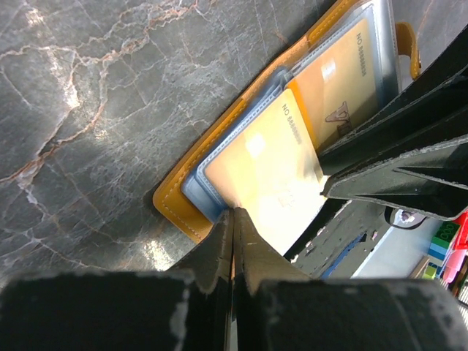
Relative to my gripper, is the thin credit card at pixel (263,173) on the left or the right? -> right
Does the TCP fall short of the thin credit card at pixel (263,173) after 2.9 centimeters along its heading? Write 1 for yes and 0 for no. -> 0
